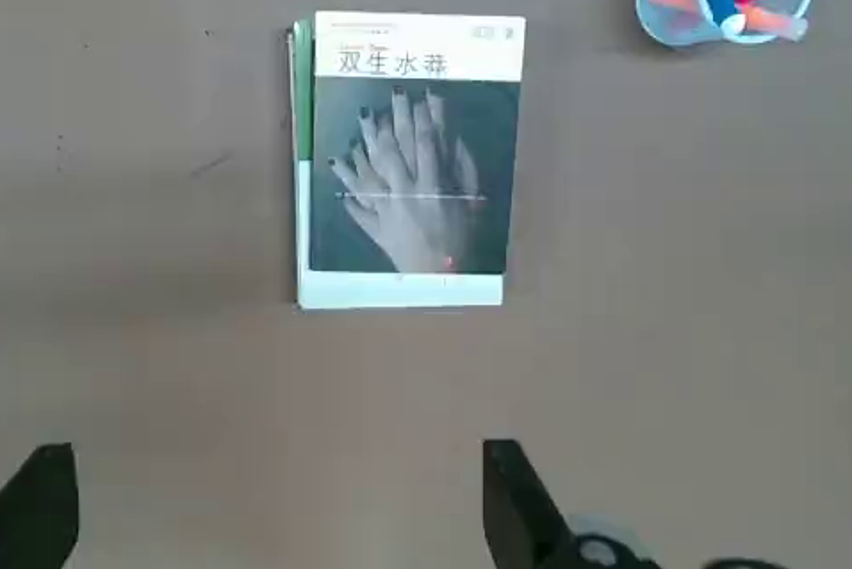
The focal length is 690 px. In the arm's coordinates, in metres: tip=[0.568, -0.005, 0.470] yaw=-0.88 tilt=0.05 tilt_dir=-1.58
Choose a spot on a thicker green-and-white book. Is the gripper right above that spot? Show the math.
Thicker green-and-white book: at (302, 173)
Going straight down, the gripper lands at: (296, 193)
Error right in the picture ≈ 0.005 m
Error up in the picture ≈ 0.017 m
Picture right, in the arm's axes = (cos(yaw), sin(yaw)) = (cos(-0.88), sin(-0.88)) = (0.637, -0.771)
Picture up, in the arm's axes = (-sin(yaw), cos(yaw)) = (0.771, 0.637)
Move = error right × picture right + error up × picture up = 0.005 × (0.637, -0.771) + 0.017 × (0.771, 0.637) = (0.016, 0.007) m
Goal = tip + move = (0.568, -0.005) + (0.016, 0.007) = (0.584, 0.002) m
Distance to move = √(0.016² + 0.007²) = 0.017 m
Lined up (within 0.02 m)? 0.017 < 0.02, so yes
